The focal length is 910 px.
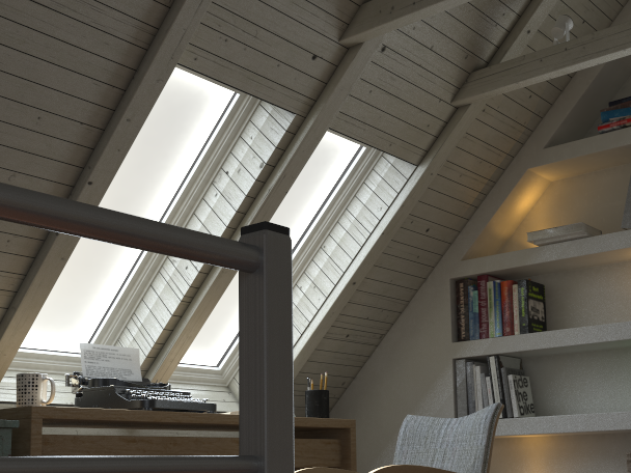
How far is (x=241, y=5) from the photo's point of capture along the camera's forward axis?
253 cm

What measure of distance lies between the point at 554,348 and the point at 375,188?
2.97ft

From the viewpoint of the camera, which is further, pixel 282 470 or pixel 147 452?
pixel 147 452

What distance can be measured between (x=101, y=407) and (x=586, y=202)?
202cm

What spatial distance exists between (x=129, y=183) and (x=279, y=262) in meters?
2.32

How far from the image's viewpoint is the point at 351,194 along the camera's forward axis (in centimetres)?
351

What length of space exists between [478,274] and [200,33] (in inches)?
64.3

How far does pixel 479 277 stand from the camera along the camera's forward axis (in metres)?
3.66

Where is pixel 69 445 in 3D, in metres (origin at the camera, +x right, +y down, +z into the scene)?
(-0.67, 0.57, 2.49)

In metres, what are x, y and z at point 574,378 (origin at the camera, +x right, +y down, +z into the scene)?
(1.02, 0.55, 3.48)

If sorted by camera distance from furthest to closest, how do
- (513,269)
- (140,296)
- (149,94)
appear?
(513,269) > (140,296) > (149,94)

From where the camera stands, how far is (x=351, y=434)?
3311mm

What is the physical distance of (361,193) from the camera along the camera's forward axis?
3480 millimetres

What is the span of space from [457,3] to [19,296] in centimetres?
148

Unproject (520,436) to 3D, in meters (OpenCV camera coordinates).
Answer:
(0.81, 0.79, 3.50)

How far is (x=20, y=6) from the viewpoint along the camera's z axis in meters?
2.22

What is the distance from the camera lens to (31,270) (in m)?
2.65

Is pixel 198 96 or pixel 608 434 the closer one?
pixel 198 96

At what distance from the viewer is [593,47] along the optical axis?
2.89 m

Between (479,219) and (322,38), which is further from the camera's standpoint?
(479,219)

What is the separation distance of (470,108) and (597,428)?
48.4 inches

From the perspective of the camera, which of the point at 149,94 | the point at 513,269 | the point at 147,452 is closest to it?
the point at 149,94

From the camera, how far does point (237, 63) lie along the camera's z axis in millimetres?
2638
